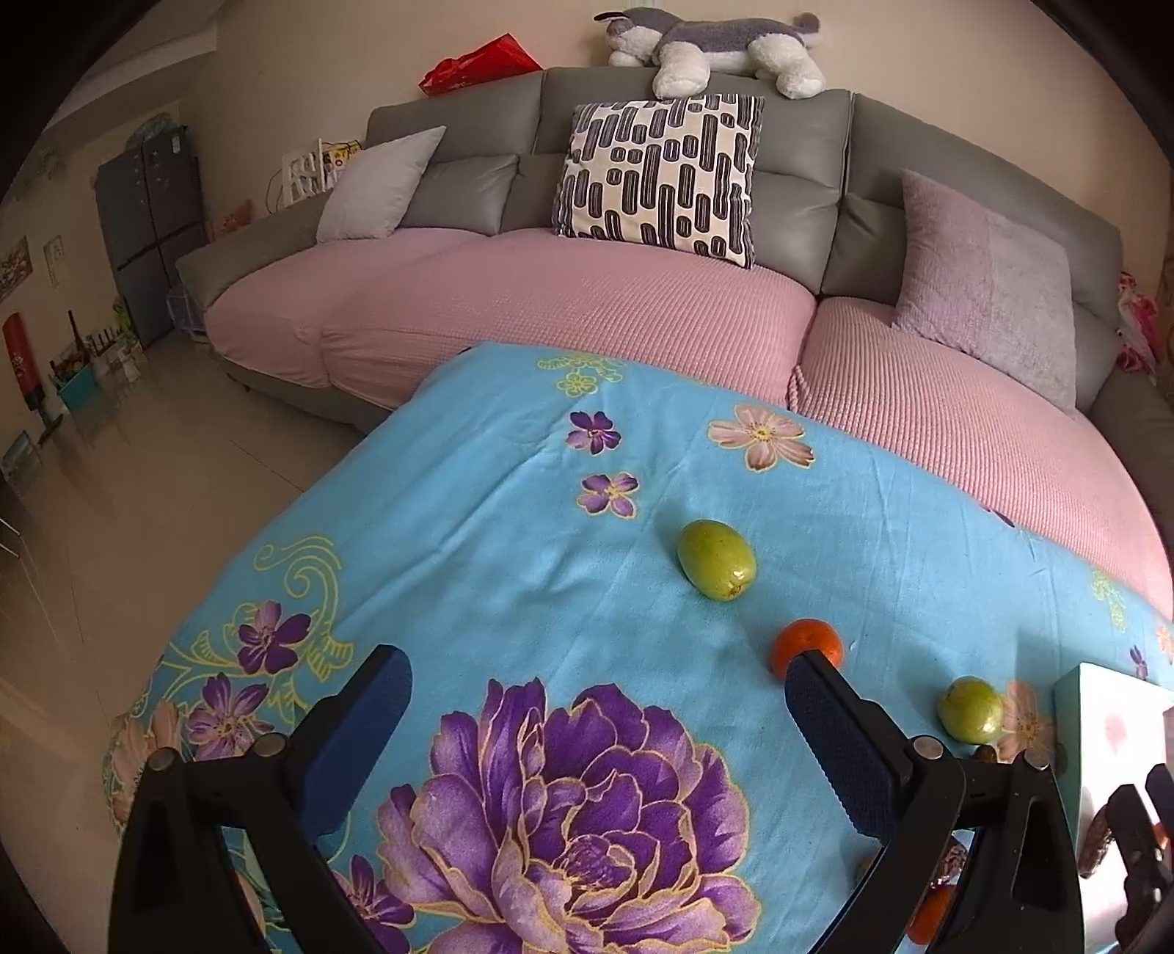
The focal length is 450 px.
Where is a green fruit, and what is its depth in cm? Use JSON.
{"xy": [715, 558], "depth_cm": 24.2}
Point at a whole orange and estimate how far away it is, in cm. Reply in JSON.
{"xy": [805, 634], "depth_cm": 21.0}
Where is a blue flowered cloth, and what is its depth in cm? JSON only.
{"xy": [596, 770], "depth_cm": 18.4}
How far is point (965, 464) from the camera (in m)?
0.357
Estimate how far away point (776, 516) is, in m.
0.292
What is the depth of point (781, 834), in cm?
15.9
